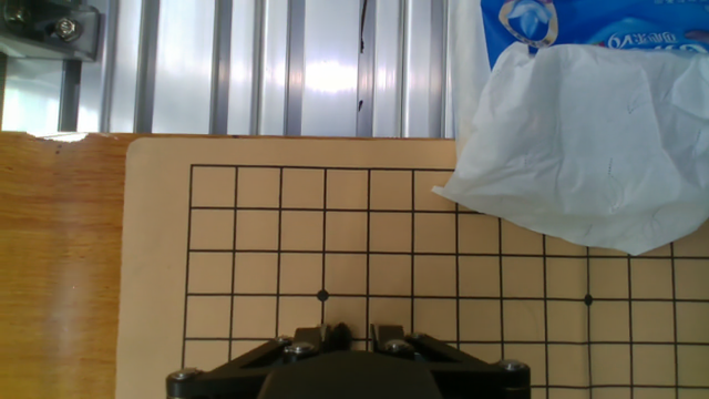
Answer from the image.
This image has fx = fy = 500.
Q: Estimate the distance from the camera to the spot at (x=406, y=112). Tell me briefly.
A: About 0.28 m from the camera.
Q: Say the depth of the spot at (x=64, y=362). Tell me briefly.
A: Roughly 0.26 m from the viewpoint.
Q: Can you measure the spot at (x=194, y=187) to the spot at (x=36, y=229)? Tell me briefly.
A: I'd say 0.09 m.
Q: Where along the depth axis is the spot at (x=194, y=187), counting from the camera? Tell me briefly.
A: 0.27 m from the camera.
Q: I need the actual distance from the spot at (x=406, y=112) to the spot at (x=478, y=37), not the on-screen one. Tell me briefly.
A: Roughly 0.06 m.
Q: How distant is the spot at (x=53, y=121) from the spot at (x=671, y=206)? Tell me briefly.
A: Around 0.32 m, point to point.
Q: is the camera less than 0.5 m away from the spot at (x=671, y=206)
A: yes
